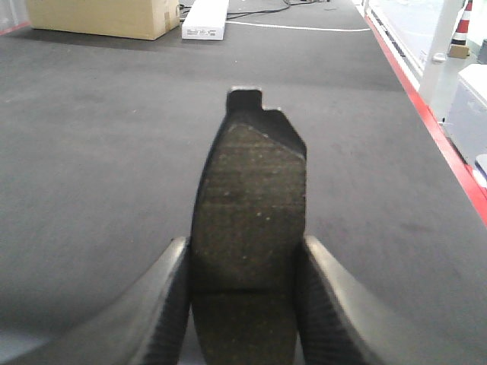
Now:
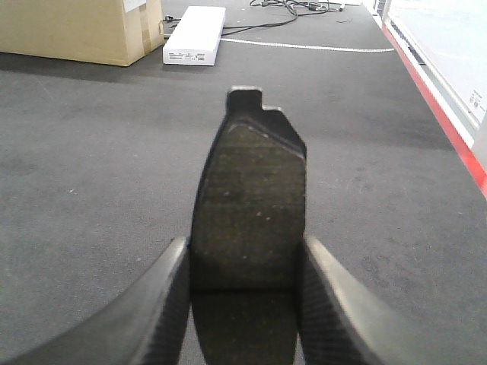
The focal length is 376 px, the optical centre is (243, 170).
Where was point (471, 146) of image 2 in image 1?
[418, 89]
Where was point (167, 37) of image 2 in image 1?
[181, 20]
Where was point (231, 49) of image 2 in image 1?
[235, 29]
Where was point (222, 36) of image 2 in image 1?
[227, 19]
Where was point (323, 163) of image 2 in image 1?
[308, 99]
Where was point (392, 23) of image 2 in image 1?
[372, 11]
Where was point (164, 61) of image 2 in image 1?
[183, 37]
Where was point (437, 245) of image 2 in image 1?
[382, 139]
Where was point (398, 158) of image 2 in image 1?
[363, 96]
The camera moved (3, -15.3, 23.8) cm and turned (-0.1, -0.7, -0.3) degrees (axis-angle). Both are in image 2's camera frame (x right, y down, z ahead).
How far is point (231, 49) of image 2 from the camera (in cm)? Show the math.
In image 1: (235, 29)
Lens distortion: small
With the camera's turn undone = (235, 29) rotated by (0.1, 0.7, 0.3) degrees = (240, 28)
Parallax in y = 28 - 49 = -21 px
Pixels from centre = 28 - 170 = -142 px
Depth = (focal length * move down - pixels from centre * move ahead) / parallax = (376 * (-15.3) - (-142) * 23.8) / (-21) = (-5752.8 - (-3379.6)) / (-21) = -2373.2 / (-21) = 113.0 cm
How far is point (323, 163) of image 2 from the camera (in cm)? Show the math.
In image 1: (308, 99)
Lens distortion: small
With the camera's turn undone = (308, 99) rotated by (0.1, 0.7, 0.3) degrees = (313, 99)
Parallax in y = 99 - 163 = -64 px
Pixels from centre = 99 - 170 = -71 px
Depth = (focal length * move down - pixels from centre * move ahead) / parallax = (376 * (-15.3) - (-71) * 23.8) / (-64) = (-5752.8 - (-1689.8)) / (-64) = -4063 / (-64) = 63.5 cm
